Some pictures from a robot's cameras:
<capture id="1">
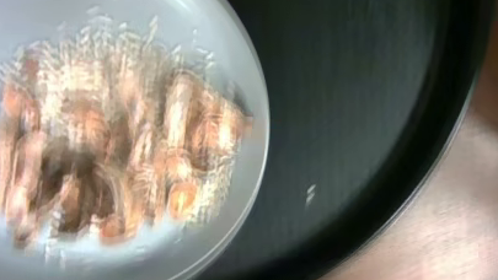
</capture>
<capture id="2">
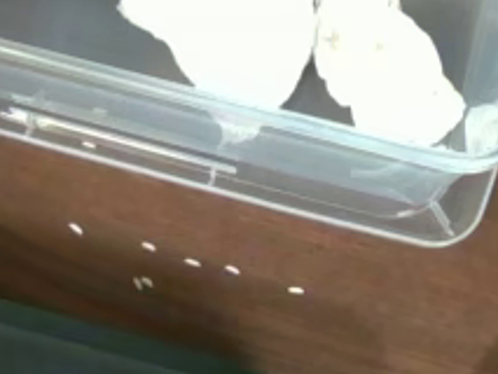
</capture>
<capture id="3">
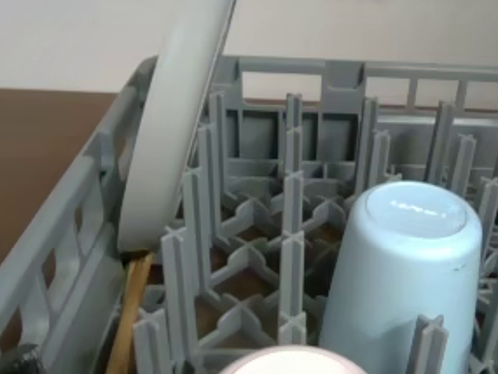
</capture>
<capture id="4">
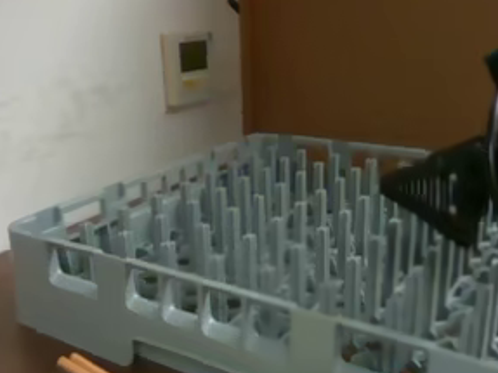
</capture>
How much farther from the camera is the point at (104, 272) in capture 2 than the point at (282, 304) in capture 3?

2.5 inches

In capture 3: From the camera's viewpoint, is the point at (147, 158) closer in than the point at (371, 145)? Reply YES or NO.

YES

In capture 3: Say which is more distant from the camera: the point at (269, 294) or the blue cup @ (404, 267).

The point at (269, 294)

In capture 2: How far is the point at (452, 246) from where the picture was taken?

Around 12.9 inches

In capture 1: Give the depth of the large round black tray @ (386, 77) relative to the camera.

Around 9.1 inches

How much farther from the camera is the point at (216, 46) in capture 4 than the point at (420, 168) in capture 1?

34.7 inches

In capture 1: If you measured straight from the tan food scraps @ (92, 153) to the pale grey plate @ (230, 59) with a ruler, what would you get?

Around 3.3 inches

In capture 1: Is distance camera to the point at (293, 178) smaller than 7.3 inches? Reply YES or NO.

NO

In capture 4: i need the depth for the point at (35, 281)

Around 21.2 inches

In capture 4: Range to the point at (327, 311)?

Around 22.0 inches

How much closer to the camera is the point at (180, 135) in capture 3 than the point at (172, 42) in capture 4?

29.4 inches

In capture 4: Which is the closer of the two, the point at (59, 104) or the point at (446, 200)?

The point at (446, 200)

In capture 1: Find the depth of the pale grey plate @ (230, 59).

Around 8.7 inches

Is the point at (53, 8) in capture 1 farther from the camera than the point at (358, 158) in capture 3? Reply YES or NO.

NO

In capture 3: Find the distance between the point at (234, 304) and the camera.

Around 12.7 inches

